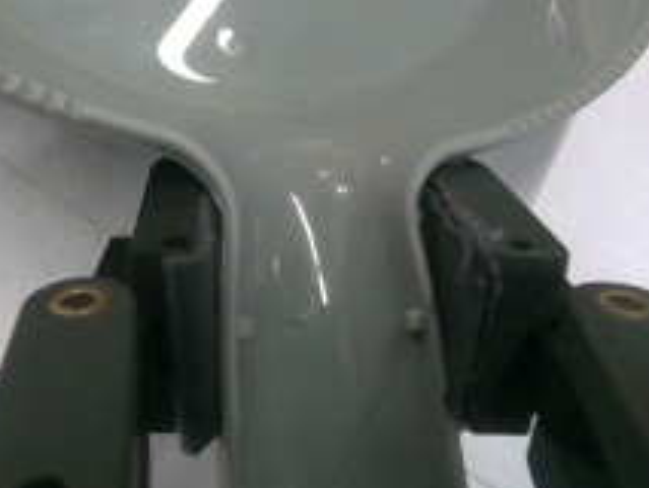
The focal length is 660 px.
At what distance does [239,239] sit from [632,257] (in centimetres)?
10.0

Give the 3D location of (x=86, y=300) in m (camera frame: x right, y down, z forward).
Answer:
(-0.028, 0.007, 0.076)

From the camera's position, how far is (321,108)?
119mm

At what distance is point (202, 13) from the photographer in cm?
12.1

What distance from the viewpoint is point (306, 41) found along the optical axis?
4.95 inches

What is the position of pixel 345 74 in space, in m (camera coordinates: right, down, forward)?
(0.004, -0.032, 0.126)

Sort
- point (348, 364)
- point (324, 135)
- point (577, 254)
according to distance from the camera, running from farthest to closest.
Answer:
point (577, 254), point (324, 135), point (348, 364)

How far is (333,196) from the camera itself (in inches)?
3.87

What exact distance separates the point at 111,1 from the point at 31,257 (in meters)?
0.047

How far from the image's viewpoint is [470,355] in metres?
0.084

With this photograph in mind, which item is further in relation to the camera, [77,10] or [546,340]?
[77,10]

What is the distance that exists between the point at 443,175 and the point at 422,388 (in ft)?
0.106

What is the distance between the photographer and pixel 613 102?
159 mm

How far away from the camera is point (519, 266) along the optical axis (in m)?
0.079

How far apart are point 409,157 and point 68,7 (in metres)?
0.063

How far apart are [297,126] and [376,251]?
0.029 m

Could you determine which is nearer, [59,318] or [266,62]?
[59,318]

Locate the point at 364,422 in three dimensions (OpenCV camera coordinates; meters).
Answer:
(0.005, 0.023, 0.085)

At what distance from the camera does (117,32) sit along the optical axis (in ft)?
0.373

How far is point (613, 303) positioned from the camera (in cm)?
8.3

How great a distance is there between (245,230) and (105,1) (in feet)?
0.172

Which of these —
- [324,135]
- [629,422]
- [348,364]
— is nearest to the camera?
[629,422]
